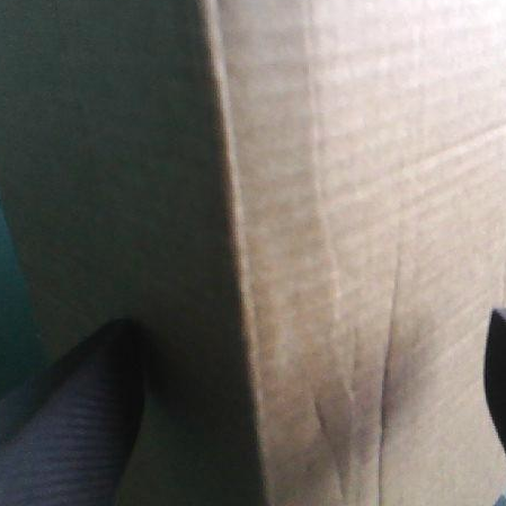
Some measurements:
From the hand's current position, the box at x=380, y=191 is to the right.
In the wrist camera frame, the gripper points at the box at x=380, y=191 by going up.
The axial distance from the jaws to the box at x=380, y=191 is 0.6 centimeters.
